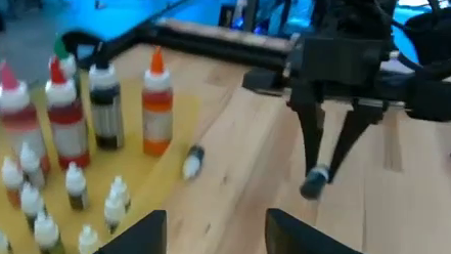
Question: Which would survive longer if the image were gradually cropped from the left: the orange bottle at 158,84 or the red-capped food coloring bottle at 16,109?
Answer: the orange bottle

Question: If you push the red-capped food coloring bottle at 16,109 sideways from its right side, as seen from the camera, does it move toward the gripper or away from the gripper?
Answer: away from the gripper

